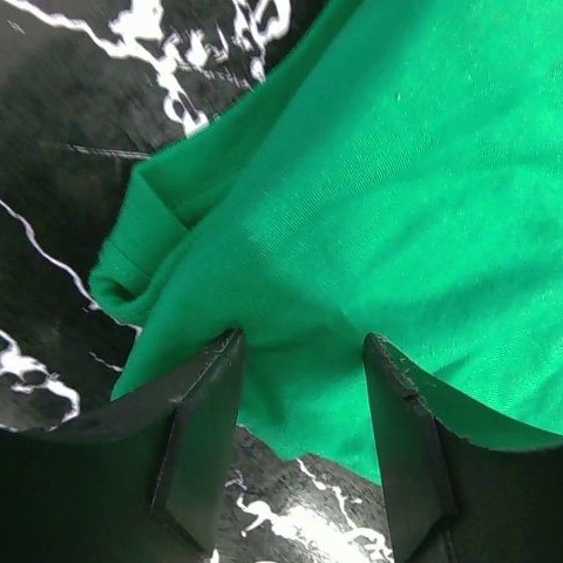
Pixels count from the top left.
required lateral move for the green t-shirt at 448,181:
right
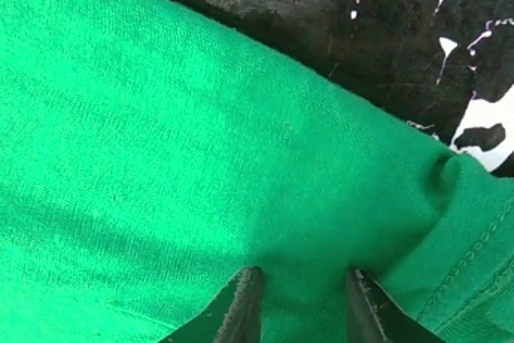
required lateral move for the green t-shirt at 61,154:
left
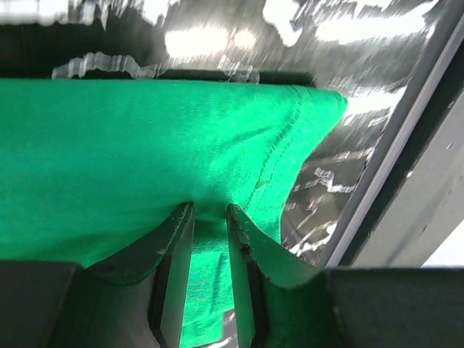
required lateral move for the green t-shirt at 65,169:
left
